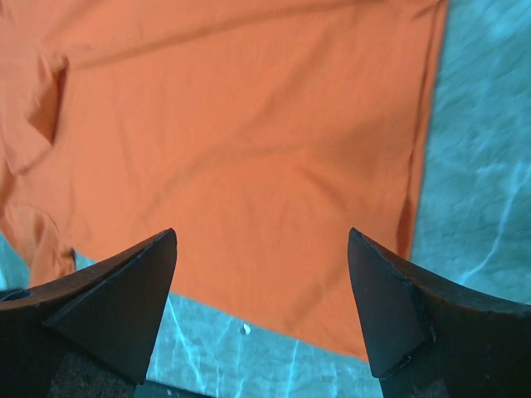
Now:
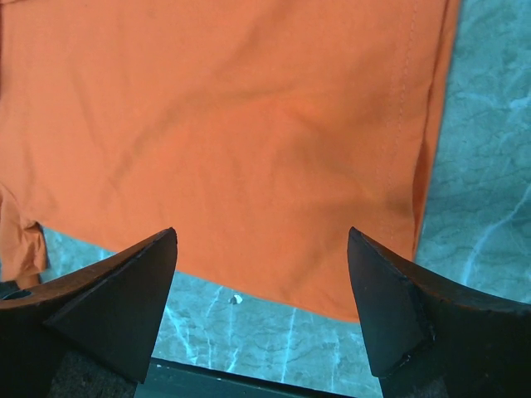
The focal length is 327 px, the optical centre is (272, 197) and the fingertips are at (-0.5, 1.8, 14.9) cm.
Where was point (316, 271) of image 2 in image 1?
[317, 306]
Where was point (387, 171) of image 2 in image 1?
[378, 219]
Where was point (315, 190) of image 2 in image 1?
[318, 233]
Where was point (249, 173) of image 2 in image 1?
[261, 216]
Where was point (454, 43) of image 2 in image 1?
[430, 121]
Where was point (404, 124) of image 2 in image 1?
[391, 182]
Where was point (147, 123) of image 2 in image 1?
[177, 169]
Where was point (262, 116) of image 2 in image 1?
[274, 169]
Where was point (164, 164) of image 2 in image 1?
[189, 205]
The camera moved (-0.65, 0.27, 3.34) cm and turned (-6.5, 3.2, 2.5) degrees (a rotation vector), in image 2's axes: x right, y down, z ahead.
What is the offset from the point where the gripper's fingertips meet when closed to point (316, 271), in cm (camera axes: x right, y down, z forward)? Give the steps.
In image 1: (317, 306)
Lens distortion: small
Without the rotation = (317, 306) rotated by (6.5, -3.2, -2.5) degrees = (301, 264)
Shift in x = 301 - 316 = -15 px
Pixels from centre = 301 - 272 = 29 px
Depth = (focal length · move right - pixels from centre · move ahead) / shift = (327 · (-0.65) - 29 · 3.34) / (-15) = (-212.55 - 96.86) / (-15) = -309.41 / (-15) = 20.6 cm
Right of the camera = (x - centre x) · depth / focal length = (316 - 272) · 20.6 / 327 = 2.8 cm
Down from the camera = (y - centre y) · depth / focal length = (271 - 197) · 20.6 / 327 = 4.7 cm
Offset = (right, down, depth) - fingertips = (2.8, 4.7, 20.6) - (-0.5, 1.8, 14.9) = (3.3, 2.9, 5.7) cm
Would the fingertips close on that exact spot? no
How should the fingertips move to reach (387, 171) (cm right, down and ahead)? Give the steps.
In image 1: (378, 219)
Lens distortion: small
Without the rotation = (378, 219) rotated by (6.5, -3.2, -2.5) degrees = (358, 178)
Shift in x = 358 - 387 = -29 px
Pixels from centre = 358 - 272 = 86 px
Depth = (focal length · move right - pixels from centre · move ahead) / shift = (327 · (-0.65) - 86 · 3.34) / (-29) = (-212.55 - 287.24) / (-29) = -499.79 / (-29) = 17.2 cm
Right of the camera = (x - centre x) · depth / focal length = (387 - 272) · 17.2 / 327 = 6.0 cm
Down from the camera = (y - centre y) · depth / focal length = (171 - 197) · 17.2 / 327 = -1.4 cm
Offset = (right, down, depth) - fingertips = (6.0, -1.4, 17.2) - (-0.5, 1.8, 14.9) = (6.5, -3.2, 2.3) cm
Would the fingertips close on that exact spot? no
